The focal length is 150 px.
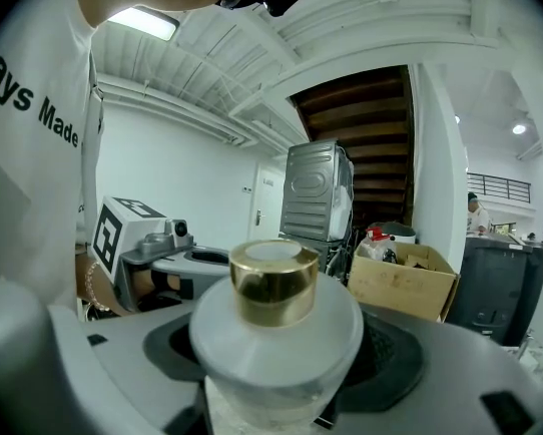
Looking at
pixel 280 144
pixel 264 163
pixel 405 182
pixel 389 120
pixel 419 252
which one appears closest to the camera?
pixel 419 252

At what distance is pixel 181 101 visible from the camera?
150.2cm

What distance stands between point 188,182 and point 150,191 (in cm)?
55.1

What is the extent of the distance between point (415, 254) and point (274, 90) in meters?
2.01

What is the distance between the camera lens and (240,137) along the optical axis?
2.32 metres

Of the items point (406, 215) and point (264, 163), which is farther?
point (264, 163)

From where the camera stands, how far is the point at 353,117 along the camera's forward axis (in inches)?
56.21

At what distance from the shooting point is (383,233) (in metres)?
1.31

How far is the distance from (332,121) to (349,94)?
38.0 centimetres

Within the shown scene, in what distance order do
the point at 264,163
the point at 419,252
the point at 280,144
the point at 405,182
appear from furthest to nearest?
the point at 264,163, the point at 280,144, the point at 405,182, the point at 419,252

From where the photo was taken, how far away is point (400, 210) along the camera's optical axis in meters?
1.95

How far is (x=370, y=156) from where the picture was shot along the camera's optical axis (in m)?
1.66

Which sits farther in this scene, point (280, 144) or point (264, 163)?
point (264, 163)

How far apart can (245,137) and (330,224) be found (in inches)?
78.46

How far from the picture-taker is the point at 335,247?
1.16 metres

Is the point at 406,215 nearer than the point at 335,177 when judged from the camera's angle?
No

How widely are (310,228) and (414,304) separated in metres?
0.87

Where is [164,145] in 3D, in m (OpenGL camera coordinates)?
(-1.484, 1.011, -1.805)

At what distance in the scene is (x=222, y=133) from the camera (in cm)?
228.0

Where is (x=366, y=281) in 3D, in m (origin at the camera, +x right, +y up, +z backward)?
(0.490, -0.326, -0.663)

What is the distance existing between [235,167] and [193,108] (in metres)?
1.19

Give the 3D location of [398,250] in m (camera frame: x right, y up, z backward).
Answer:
(0.988, -0.241, -0.950)

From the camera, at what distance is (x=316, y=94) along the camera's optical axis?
1.45m
